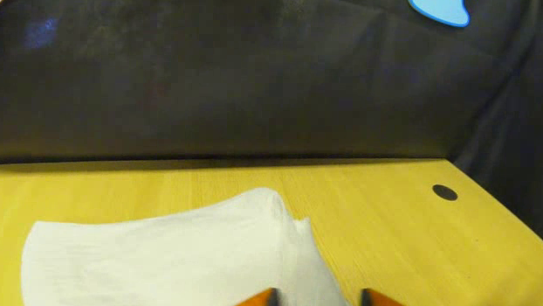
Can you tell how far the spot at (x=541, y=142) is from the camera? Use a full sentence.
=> From the lens, the spot at (x=541, y=142) is about 16 in away.
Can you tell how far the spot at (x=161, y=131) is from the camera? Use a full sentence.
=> From the lens, the spot at (x=161, y=131) is about 14 in away.
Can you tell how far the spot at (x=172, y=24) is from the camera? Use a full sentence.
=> From the lens, the spot at (x=172, y=24) is about 11 in away.
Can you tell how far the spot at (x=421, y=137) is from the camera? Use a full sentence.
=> From the lens, the spot at (x=421, y=137) is about 19 in away.
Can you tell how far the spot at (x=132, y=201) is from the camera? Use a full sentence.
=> From the lens, the spot at (x=132, y=201) is about 13 in away.
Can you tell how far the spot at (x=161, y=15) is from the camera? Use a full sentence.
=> From the lens, the spot at (x=161, y=15) is about 11 in away.
